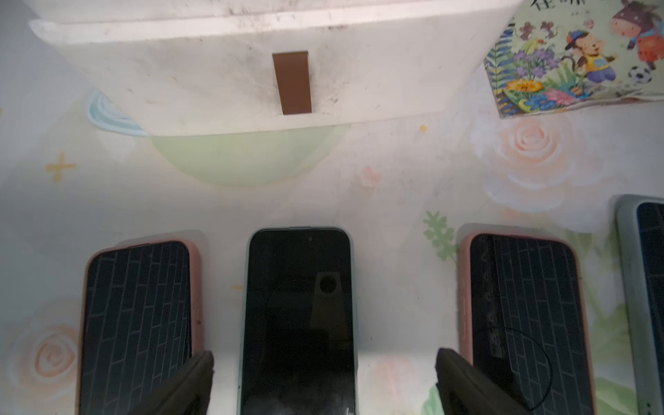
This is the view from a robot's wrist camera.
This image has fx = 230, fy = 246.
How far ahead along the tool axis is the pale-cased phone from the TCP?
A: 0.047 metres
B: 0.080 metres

A

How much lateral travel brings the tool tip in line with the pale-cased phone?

Left 0.017 metres

